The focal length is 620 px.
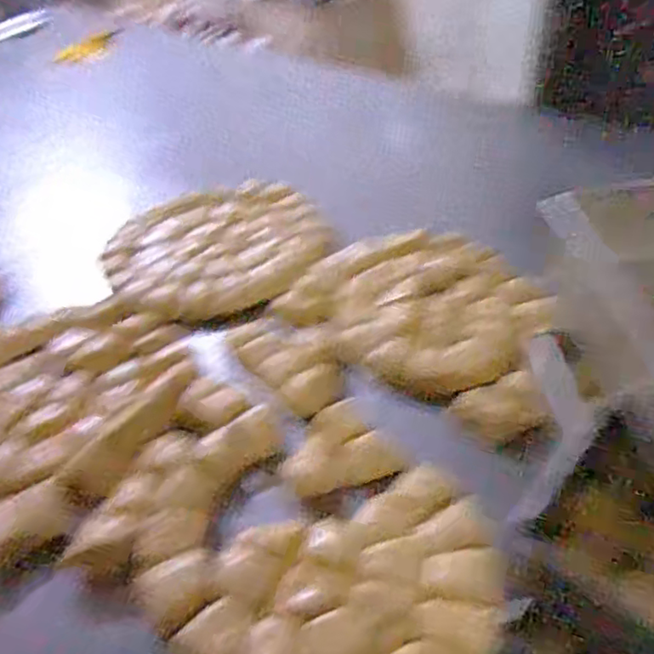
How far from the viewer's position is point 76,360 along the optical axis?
2.123ft

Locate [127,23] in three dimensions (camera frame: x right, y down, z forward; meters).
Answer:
(-0.650, -0.991, 2.002)

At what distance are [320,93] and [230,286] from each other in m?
1.497

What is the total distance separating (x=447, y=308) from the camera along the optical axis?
677 millimetres

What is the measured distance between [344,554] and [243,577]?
7.7cm

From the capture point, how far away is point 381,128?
7.379 feet

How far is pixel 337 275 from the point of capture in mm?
729

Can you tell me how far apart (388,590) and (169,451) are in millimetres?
228

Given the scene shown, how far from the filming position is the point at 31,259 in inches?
43.64

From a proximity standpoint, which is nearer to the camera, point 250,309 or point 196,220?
point 250,309

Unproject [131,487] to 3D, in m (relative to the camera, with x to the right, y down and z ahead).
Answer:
(-0.167, 0.137, 0.543)

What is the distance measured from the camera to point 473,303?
2.213 feet

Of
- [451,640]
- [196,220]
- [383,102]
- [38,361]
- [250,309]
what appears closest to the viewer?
[451,640]

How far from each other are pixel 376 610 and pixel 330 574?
43 millimetres

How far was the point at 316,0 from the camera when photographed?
2.309m

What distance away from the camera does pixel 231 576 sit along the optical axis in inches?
18.84

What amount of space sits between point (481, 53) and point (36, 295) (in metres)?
1.554

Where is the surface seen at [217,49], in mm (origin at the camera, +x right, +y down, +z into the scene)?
(-417, -1053, 2331)

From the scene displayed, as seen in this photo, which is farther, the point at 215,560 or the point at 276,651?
the point at 215,560

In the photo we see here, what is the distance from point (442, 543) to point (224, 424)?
0.734ft

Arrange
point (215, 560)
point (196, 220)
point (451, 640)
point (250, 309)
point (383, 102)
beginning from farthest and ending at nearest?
point (383, 102) → point (196, 220) → point (250, 309) → point (215, 560) → point (451, 640)

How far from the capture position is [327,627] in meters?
0.443

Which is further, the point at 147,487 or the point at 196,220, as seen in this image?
the point at 196,220
